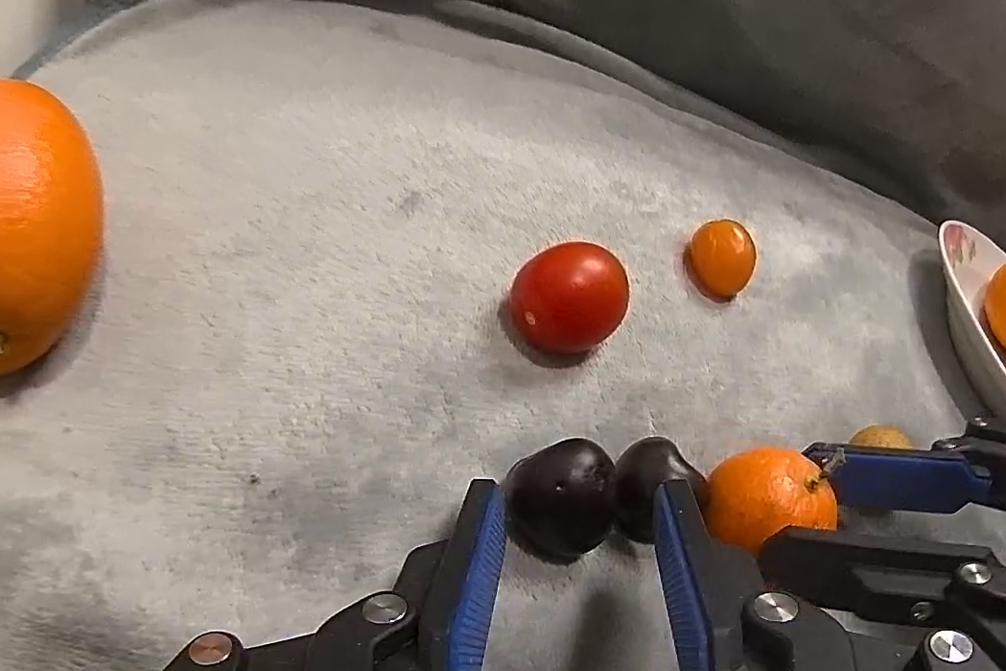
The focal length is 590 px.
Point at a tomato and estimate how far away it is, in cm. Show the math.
Position in the image: (568, 301)
Endpoints: (509, 298), (628, 298)
Apparent span = 628 - 509 = 119 px
Actual span ≈ 3.2 cm
Depth = focal length × actual span / apparent span = 590 × 3.2 / 119 = 15.9 cm
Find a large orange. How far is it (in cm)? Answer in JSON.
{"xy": [764, 492], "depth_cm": 13.1}
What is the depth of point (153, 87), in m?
0.16
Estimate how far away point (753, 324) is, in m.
0.21
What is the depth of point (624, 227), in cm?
20.9
